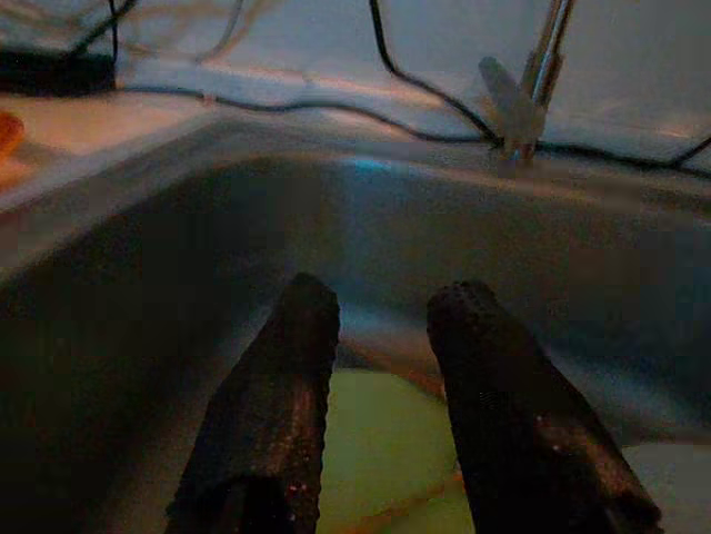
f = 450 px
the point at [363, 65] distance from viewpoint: 16.5 in
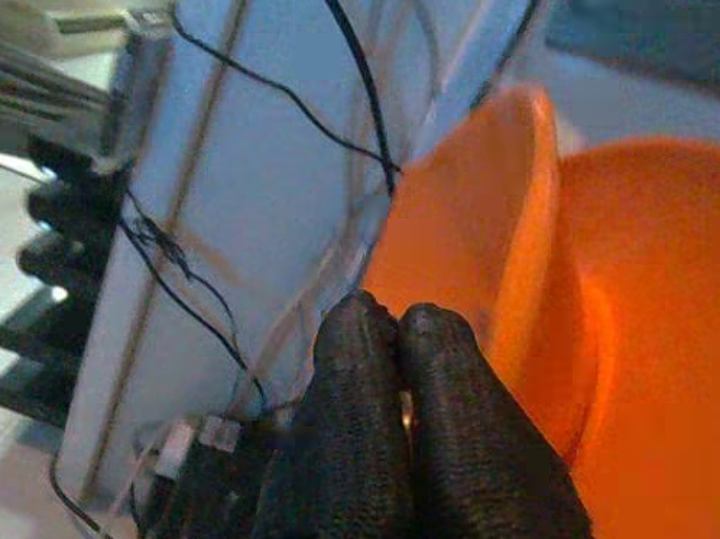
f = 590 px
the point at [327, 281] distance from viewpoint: 20.3 in
